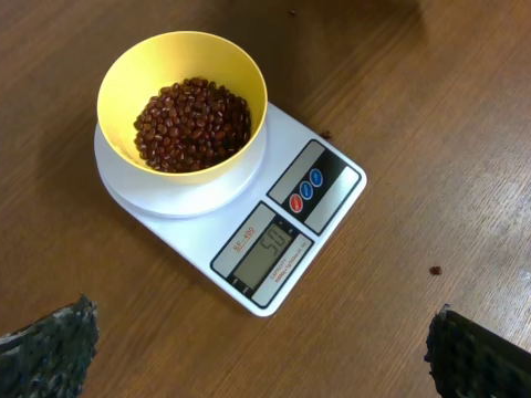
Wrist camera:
hand lateral shift for the scale at [247, 237]: left 0.6 inches
depth of the scale at [247, 237]: 11.3 inches
